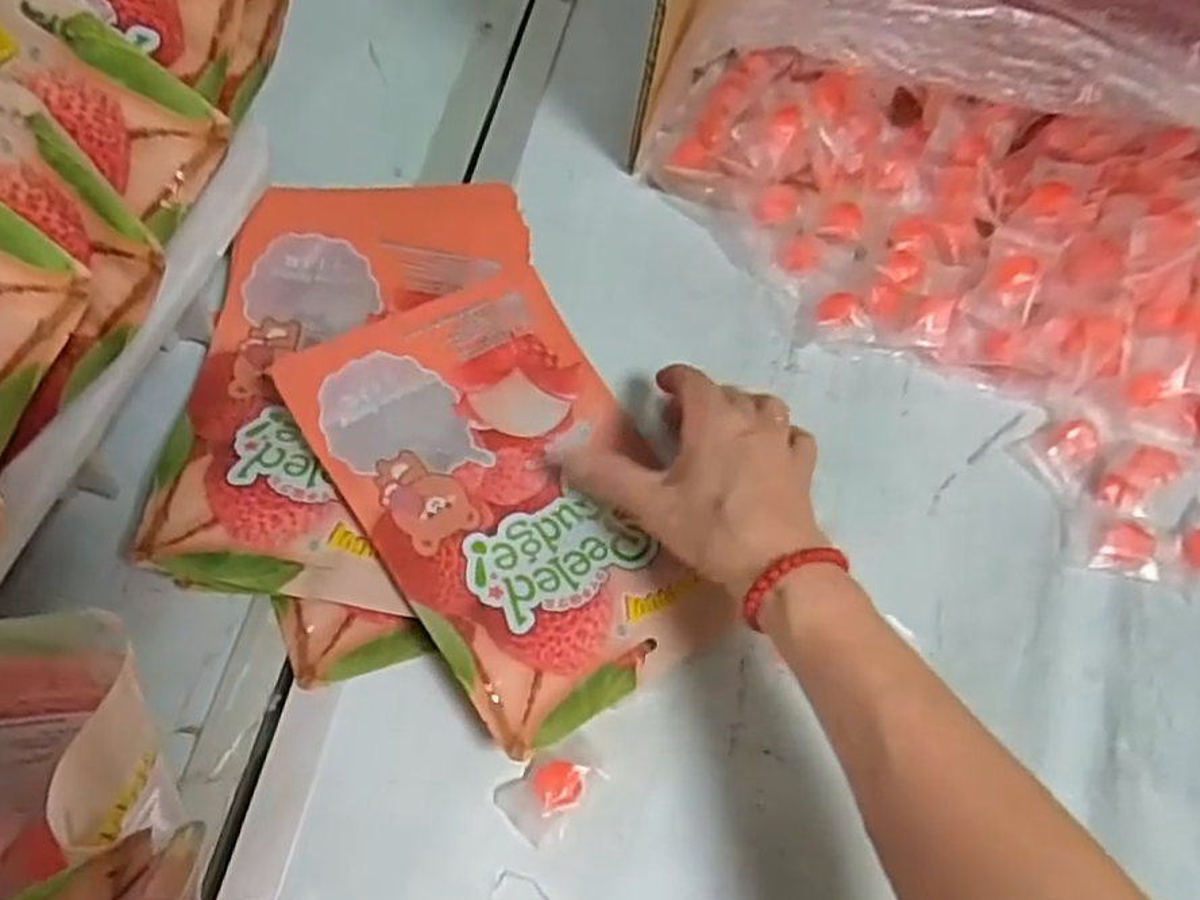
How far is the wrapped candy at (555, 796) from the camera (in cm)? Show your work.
Endpoints: (589, 764), (521, 836)
Physical span ≈ 4.4 cm
Apparent span = sqrt((589 - 521)^2 + (836 - 764)^2) = 99 px
Focal length ≈ 860 px
Depth = focal length * physical span / apparent span = 860 * 4.4 / 99 = 38.2 cm
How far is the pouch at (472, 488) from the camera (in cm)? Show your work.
Endpoints: (393, 315), (630, 692)
Physical span ≈ 21.9 cm
Apparent span = sqrt((630 - 393)^2 + (692 - 315)^2) = 445 px
Depth = focal length * physical span / apparent span = 860 * 21.9 / 445 = 42.3 cm
